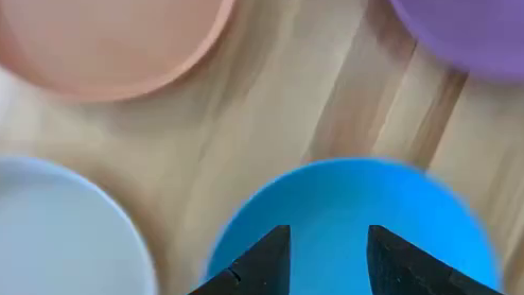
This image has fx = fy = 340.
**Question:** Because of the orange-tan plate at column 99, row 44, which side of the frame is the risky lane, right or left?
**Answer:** left

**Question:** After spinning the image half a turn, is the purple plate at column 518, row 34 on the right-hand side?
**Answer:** no

